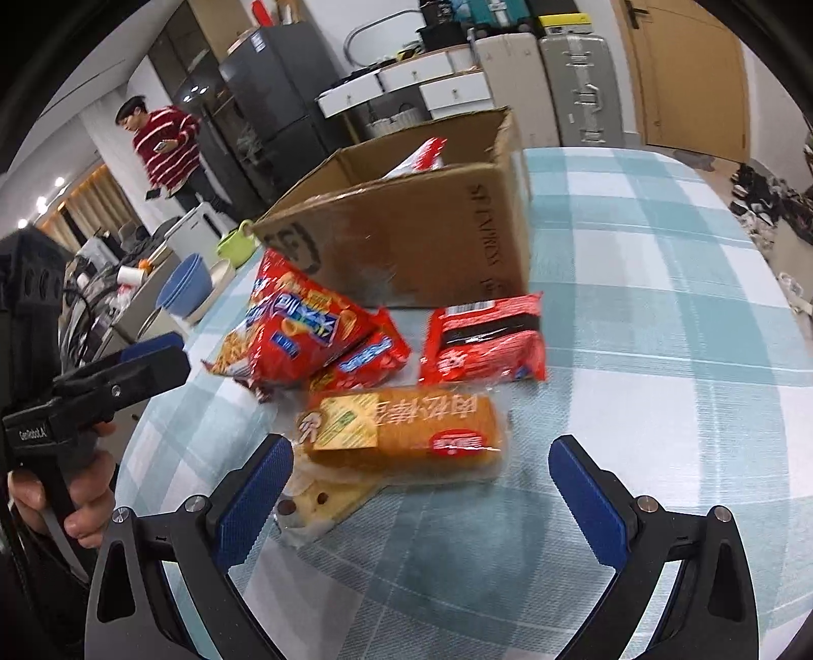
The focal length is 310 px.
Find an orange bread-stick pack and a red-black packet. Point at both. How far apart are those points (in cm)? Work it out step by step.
Orange bread-stick pack: pixel (407, 427), depth ≈ 13.0 cm
Red-black packet: pixel (483, 340), depth ≈ 15.9 cm
Gap in the image plane ≈ 5.3 cm
Depth gap = 15.9 − 13.0 = 2.9 cm
Total distance = √(gap in the image plane² + depth gap²) = √(5.3² + 2.9²) = 6.0 cm
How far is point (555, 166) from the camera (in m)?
0.330
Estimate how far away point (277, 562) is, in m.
0.135
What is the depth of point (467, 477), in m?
0.133
